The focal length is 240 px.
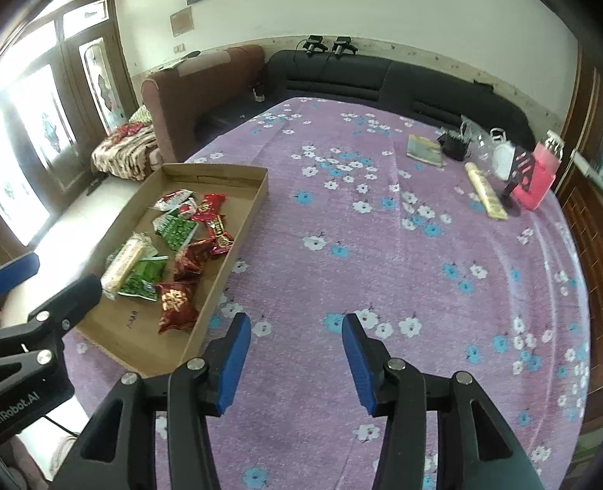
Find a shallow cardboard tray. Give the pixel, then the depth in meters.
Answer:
[256, 201], 0.294 meters

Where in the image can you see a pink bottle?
(537,182)

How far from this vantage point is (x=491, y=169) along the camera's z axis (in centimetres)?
39.9

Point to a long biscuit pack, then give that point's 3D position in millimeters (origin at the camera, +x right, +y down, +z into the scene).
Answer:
(124, 264), at (-209, 20, 221)

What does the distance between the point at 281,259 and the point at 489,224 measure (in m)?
0.34

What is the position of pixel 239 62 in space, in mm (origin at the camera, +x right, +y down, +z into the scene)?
(-406, -1253, 1216)

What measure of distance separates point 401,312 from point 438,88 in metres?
1.41

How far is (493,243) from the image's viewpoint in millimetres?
275

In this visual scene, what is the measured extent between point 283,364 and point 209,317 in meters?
0.09

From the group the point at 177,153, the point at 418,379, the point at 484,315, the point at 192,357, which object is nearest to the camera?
the point at 418,379

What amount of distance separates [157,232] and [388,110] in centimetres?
137.4

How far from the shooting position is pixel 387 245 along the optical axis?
279 mm

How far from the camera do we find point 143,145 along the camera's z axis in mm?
1341

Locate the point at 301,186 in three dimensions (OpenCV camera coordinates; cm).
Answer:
(0.0, -8.9, 35.4)

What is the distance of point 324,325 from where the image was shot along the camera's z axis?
8.68 inches

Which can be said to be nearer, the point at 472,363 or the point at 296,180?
the point at 472,363

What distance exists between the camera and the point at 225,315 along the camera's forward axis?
228 mm

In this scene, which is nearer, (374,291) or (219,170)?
(374,291)

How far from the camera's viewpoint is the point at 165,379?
2.62 inches

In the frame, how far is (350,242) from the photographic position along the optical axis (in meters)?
0.28
